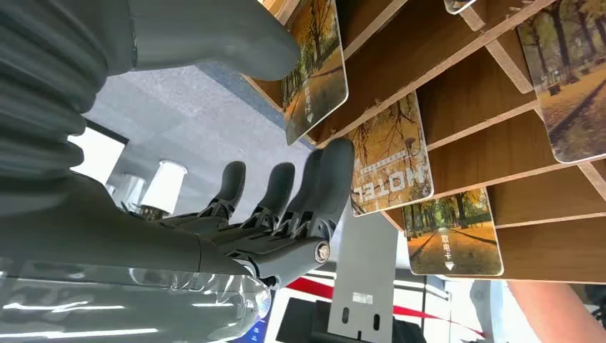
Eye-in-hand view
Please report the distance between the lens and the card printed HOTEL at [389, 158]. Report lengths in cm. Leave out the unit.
19.9

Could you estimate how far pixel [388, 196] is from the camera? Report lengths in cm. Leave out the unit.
19.9

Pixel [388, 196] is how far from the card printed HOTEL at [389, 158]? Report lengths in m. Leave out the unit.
0.024

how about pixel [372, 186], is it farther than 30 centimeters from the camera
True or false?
False

